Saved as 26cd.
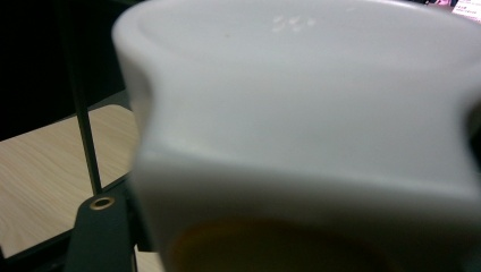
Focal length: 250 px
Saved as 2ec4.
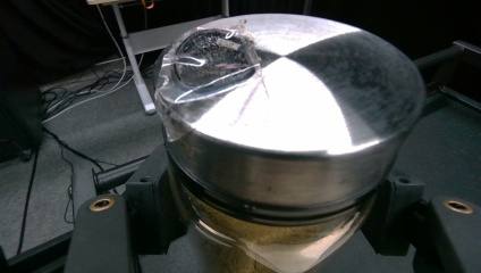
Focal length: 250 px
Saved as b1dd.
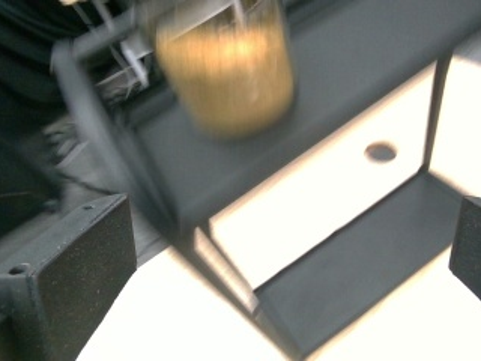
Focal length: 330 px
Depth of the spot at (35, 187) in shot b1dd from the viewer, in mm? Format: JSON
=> {"result_mm": 1530}
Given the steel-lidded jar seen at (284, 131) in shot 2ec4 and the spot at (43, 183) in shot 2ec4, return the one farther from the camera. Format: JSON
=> {"result": "spot at (43, 183) in shot 2ec4"}
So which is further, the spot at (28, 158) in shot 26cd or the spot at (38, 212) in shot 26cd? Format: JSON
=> {"result": "spot at (28, 158) in shot 26cd"}
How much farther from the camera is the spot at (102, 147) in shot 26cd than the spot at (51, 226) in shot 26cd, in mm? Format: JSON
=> {"result_mm": 153}
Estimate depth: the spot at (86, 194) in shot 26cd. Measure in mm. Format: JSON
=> {"result_mm": 366}
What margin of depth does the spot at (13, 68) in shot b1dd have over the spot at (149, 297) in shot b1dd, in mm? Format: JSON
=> {"result_mm": 1257}
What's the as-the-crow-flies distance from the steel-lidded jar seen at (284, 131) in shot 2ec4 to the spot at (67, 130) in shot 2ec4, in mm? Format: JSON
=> {"result_mm": 1815}
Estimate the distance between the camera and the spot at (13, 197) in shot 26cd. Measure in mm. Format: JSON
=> {"result_mm": 341}
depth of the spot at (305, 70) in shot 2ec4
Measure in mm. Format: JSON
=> {"result_mm": 68}
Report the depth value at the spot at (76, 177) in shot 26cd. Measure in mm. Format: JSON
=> {"result_mm": 391}
